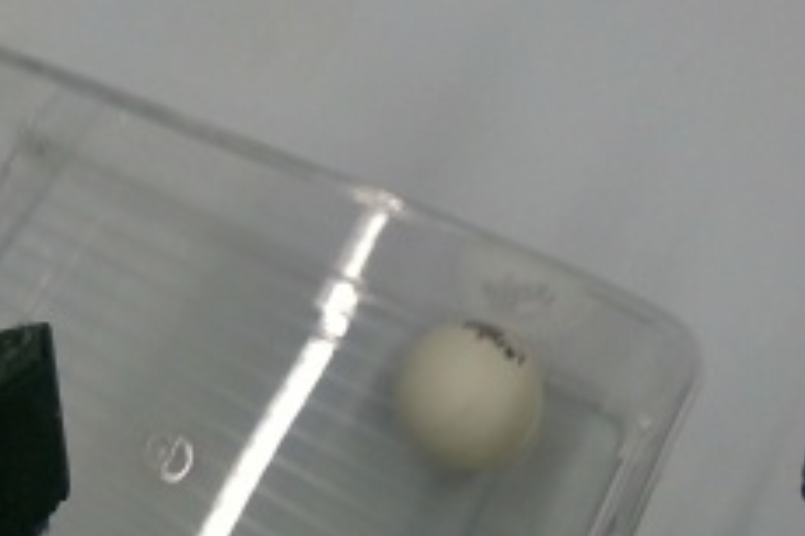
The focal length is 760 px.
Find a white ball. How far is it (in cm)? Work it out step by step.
Location: (467, 394)
Edges: (397, 395), (540, 395)
Size in the image = 540 − 397 = 143 px
Actual size ≈ 3.8 cm
Distance from the camera = focal length × actual size / size in the image = 760 × 3.8 / 143 = 20.2 cm
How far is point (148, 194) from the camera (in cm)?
28.9
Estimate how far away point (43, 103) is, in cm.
31.5
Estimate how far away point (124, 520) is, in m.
0.251
